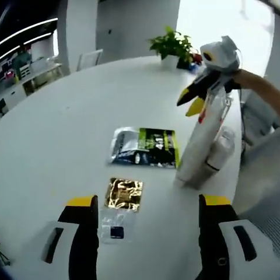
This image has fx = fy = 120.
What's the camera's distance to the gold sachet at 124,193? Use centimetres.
Roughly 20.7 cm

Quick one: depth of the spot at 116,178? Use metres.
Roughly 0.229 m

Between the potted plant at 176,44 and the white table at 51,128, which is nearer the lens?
The white table

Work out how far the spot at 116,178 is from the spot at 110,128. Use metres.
Roughly 0.151 m

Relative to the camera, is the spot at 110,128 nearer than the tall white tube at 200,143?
No

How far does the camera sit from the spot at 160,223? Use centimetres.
Roughly 17.1 cm

